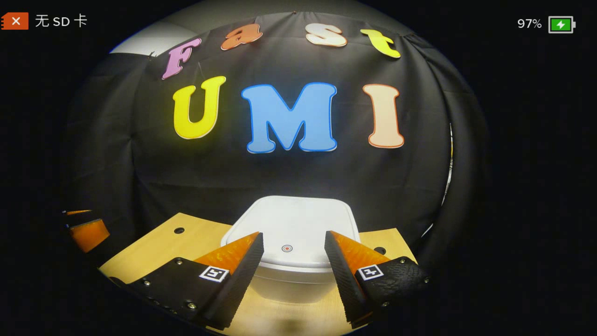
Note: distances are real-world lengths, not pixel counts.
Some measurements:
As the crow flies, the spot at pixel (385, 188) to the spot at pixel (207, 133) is 0.789 m.
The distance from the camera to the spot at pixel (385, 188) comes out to 0.553 m.
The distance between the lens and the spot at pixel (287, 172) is 0.559 m.
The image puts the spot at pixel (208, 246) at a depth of 0.425 m.
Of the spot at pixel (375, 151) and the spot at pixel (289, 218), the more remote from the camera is the spot at pixel (375, 151).
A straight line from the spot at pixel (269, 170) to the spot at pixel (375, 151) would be 0.419 m long.
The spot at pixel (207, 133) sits 0.512 m from the camera.
